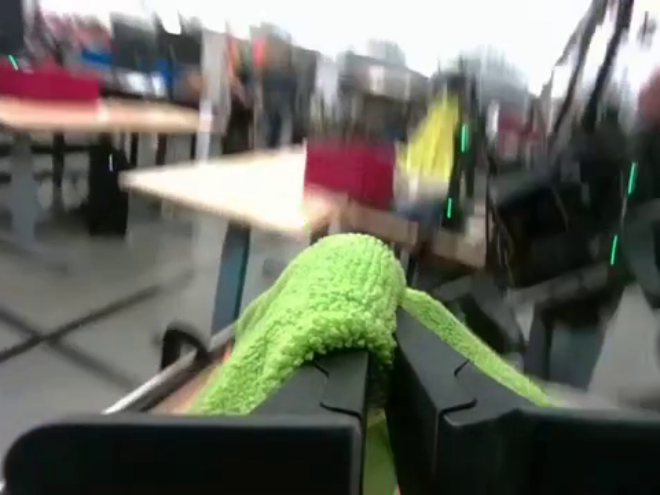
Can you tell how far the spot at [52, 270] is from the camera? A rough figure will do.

265 cm

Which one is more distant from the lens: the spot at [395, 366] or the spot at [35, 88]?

The spot at [35, 88]

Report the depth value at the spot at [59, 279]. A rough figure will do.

256 cm

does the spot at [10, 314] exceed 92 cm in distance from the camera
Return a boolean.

True

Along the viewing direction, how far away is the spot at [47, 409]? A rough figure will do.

167 cm

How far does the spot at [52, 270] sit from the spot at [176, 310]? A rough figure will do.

82 cm

